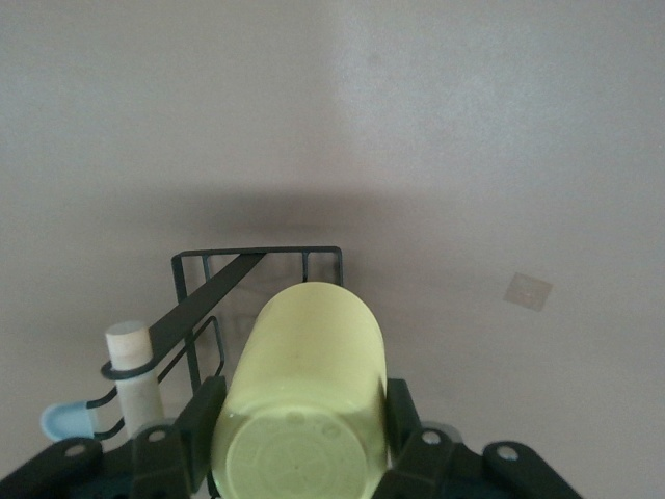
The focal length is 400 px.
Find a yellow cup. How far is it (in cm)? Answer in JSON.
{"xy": [301, 431], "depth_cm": 12.0}
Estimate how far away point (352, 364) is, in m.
0.141
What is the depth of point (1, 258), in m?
0.334
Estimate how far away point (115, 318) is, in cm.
33.7
